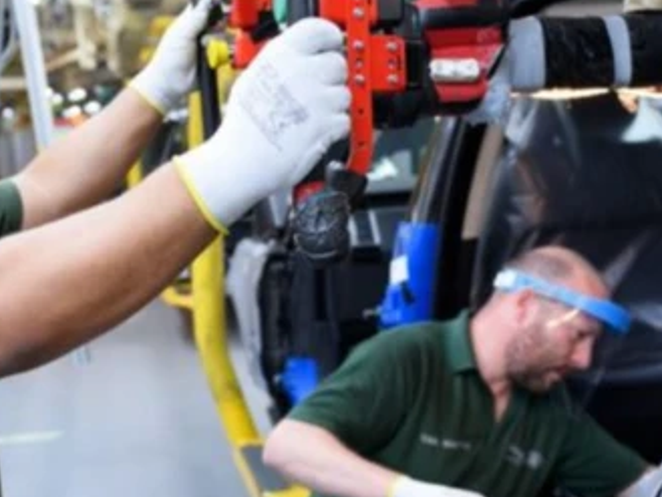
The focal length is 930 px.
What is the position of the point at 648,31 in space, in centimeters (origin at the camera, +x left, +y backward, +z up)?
(-40, -123, 28)

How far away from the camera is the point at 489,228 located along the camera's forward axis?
2.72 m

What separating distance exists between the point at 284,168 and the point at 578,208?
5.61 feet

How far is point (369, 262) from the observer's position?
15.1 ft

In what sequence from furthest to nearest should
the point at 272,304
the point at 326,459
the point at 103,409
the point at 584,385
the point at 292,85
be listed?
the point at 103,409 → the point at 272,304 → the point at 584,385 → the point at 326,459 → the point at 292,85

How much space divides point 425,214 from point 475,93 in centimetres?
167

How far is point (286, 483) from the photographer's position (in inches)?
141

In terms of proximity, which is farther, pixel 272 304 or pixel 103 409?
pixel 103 409

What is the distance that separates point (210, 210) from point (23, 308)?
223 mm

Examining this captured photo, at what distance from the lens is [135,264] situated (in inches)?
38.3

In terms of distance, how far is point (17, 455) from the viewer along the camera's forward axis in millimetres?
4483

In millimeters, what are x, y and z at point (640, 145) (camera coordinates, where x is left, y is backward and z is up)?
(-838, -2611, 277)

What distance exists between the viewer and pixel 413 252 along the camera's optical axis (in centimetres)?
284

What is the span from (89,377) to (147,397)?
2.26ft

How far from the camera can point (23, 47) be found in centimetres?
372

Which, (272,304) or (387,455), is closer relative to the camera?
(387,455)

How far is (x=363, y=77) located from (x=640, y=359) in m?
1.76

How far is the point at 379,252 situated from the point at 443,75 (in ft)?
11.4

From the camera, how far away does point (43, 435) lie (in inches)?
189

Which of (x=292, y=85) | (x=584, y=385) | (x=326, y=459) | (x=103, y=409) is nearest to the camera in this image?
(x=292, y=85)

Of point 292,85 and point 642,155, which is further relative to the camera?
point 642,155

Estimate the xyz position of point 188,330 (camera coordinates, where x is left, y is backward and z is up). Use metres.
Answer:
(1.16, -7.48, -0.67)

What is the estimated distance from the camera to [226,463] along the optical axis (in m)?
4.38
